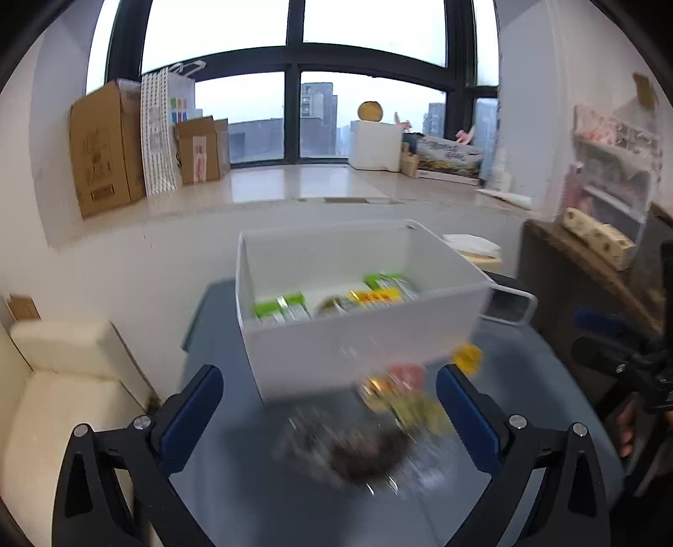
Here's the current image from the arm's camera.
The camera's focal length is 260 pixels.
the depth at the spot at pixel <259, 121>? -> 822 mm
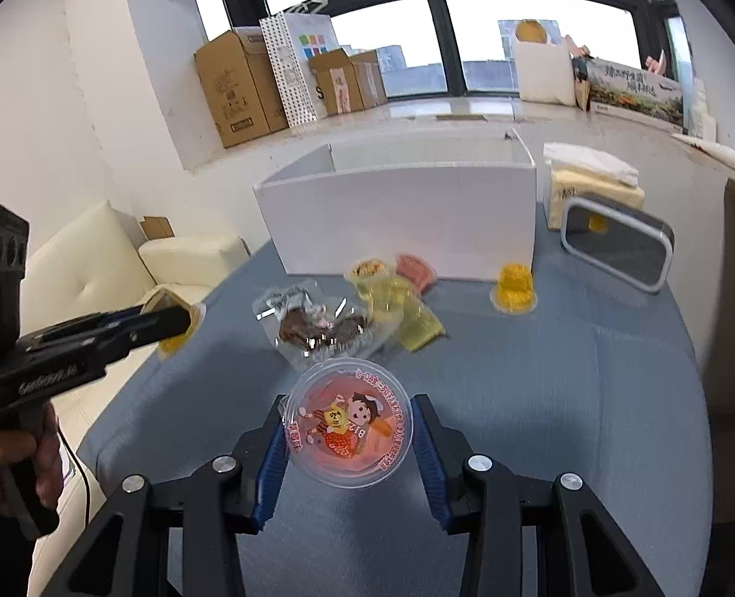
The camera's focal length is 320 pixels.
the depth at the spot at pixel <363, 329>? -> 266 mm
